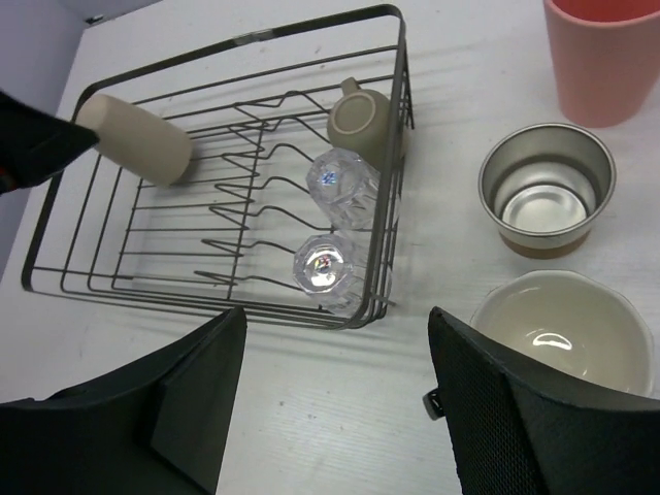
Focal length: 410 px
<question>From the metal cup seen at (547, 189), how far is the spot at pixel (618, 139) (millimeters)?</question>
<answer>62 mm</answer>
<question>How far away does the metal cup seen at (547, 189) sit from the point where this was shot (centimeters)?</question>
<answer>31.9 cm</answer>
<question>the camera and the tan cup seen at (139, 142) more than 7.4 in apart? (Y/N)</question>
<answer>Y</answer>
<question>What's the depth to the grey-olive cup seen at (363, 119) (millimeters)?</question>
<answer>320 mm</answer>
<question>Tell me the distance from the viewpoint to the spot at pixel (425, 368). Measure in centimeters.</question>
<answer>32.9 cm</answer>
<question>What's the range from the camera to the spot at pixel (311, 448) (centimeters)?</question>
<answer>35.5 cm</answer>
